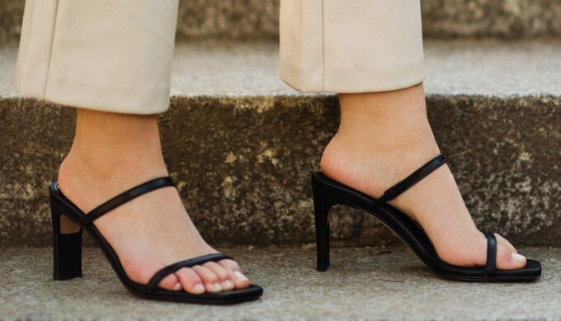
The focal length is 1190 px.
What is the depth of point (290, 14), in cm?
114.4
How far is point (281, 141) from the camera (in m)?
1.25
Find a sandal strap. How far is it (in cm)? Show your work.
Position in the image: (127, 197)
Endpoints: (84, 218), (170, 177)
Apparent span = sqrt((170 - 84)^2 + (218 - 177)^2) = 95 px
Real span ≈ 8.6 cm
Depth = focal length * real span / apparent span = 1190 * 8.6 / 95 = 107.7 cm
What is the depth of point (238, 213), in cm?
126.0
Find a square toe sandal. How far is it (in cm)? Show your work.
Position in the image: (404, 228)
Endpoints: (313, 192), (535, 278)
Apparent span = sqrt((535 - 313)^2 + (278 - 192)^2) = 238 px
Real span ≈ 22.8 cm
Depth = focal length * real span / apparent span = 1190 * 22.8 / 238 = 114.0 cm
